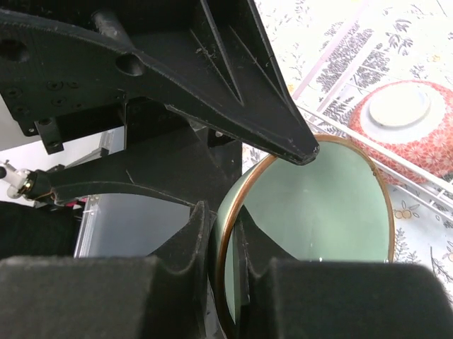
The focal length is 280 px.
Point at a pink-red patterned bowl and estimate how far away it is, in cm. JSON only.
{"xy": [423, 141], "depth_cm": 24.3}
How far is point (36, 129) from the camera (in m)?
0.13
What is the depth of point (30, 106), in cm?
12.0
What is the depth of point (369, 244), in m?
0.16
